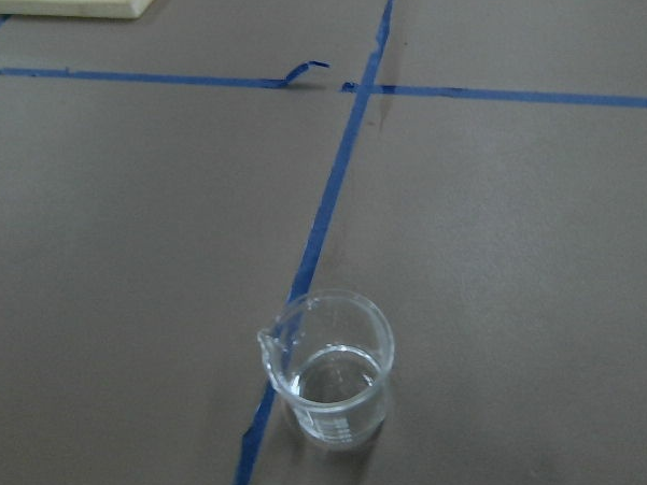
Out of the point at (546, 464) and the point at (268, 197), which is closer in? Answer: the point at (546, 464)
Distance of the point at (538, 129) from the lens? Round it. Don't use digits. Answer: thirty-two centimetres
From where the camera stands, is the point at (468, 407) or the point at (339, 272) closer? Answer: the point at (468, 407)
How far from the camera would you say the point at (159, 279) is? Round it. Don't use digits. Answer: twenty-nine centimetres
Please compute the straight-line distance between the point at (538, 129) and the point at (159, 279). Round it. Don't use digits. Answer: twenty-six centimetres
Determine the distance from the point at (561, 287) to the point at (546, 464). Round it. Don't use digits. Answer: nine centimetres
